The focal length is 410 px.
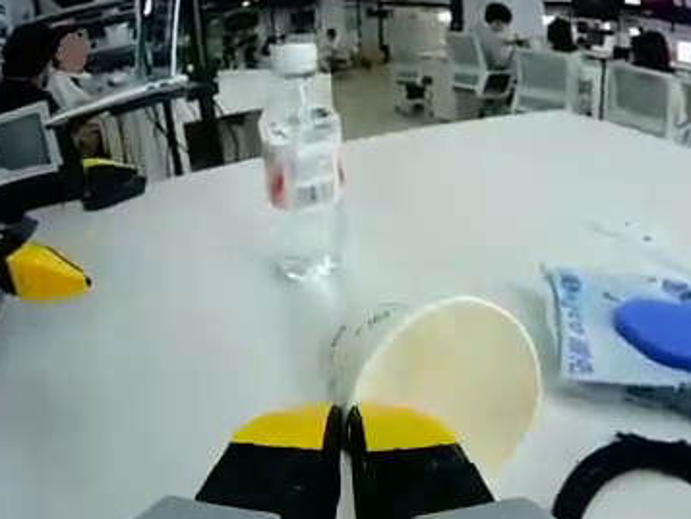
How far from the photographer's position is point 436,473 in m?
0.076

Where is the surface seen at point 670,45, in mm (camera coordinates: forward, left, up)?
(2108, -2540, 1571)

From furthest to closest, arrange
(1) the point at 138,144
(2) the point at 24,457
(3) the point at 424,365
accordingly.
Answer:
(1) the point at 138,144
(2) the point at 24,457
(3) the point at 424,365

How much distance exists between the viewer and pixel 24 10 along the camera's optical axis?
305.2cm

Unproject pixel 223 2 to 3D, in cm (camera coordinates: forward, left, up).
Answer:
(450.9, 162.5, 335.8)

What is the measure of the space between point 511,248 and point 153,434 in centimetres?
31.9

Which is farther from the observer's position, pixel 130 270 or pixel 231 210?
pixel 231 210

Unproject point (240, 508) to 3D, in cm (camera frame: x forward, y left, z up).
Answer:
(6.4, 1.9, -4.6)

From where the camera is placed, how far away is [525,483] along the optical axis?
16.3cm

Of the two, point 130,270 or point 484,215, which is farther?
point 484,215

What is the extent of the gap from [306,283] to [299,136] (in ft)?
0.390

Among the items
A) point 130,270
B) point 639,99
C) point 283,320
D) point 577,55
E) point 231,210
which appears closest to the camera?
point 283,320

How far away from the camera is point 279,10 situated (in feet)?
15.630

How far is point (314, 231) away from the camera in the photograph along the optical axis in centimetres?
30.3

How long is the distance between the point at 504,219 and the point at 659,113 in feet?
7.627

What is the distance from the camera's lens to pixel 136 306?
306 mm

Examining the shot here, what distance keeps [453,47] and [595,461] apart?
3.938 m

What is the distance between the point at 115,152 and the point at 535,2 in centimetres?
543.8

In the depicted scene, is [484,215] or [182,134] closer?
[484,215]

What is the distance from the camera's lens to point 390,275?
332 mm

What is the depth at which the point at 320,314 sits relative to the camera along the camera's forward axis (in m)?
0.293

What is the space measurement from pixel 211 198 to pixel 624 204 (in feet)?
1.714

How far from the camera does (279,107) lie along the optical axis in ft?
0.865
